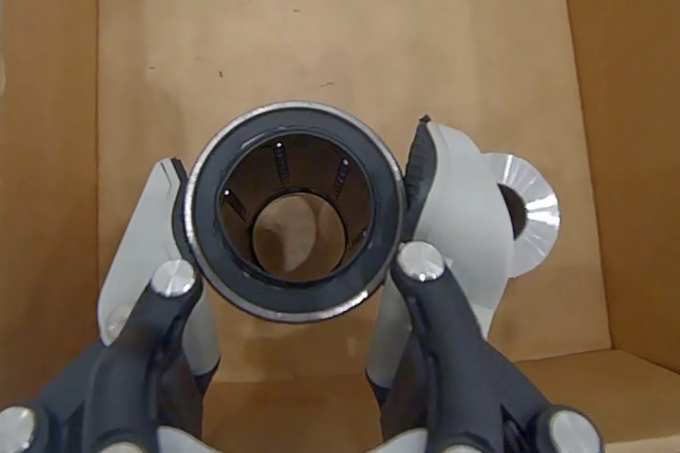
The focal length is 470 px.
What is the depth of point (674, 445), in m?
0.116
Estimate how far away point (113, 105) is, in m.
0.186
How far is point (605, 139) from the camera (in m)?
0.182
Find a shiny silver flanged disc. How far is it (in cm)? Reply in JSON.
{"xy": [529, 198], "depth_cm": 13.9}
